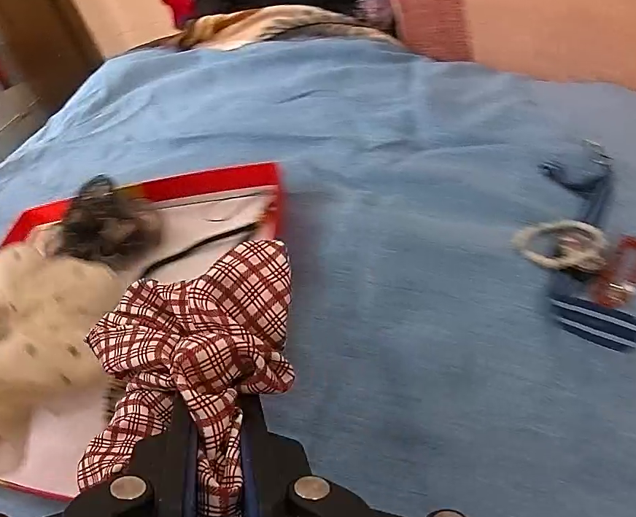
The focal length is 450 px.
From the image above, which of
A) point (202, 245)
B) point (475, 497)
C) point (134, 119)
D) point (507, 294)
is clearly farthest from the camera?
point (134, 119)

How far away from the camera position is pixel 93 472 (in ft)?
0.332

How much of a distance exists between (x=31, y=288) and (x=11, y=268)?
17 mm

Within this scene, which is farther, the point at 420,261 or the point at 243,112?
the point at 243,112

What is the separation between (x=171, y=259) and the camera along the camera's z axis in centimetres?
31.6

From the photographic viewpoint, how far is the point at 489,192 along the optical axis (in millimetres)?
321

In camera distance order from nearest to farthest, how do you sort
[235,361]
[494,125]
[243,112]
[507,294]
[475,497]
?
[235,361] < [475,497] < [507,294] < [494,125] < [243,112]

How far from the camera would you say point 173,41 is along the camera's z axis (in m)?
0.640

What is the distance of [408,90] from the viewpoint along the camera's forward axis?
458 mm

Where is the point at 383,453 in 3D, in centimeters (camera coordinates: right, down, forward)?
(3.6, 9.3, 20.3)

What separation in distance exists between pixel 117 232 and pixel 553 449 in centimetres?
31.0

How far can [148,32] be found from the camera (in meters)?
1.051

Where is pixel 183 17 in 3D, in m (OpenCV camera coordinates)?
(-0.238, -0.480, 0.763)

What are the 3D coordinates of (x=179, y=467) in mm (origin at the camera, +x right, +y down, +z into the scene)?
(-26, 42, 80)

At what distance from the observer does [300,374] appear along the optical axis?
24.2cm

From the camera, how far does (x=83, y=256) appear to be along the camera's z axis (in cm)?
29.1

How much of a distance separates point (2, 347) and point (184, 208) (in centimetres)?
23.1

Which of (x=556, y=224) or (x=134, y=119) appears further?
(x=134, y=119)

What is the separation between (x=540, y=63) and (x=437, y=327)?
420 mm

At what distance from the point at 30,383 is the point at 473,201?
0.299 meters

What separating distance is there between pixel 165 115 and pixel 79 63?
0.717m

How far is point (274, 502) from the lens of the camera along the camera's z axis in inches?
2.95

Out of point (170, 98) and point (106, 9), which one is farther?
point (106, 9)
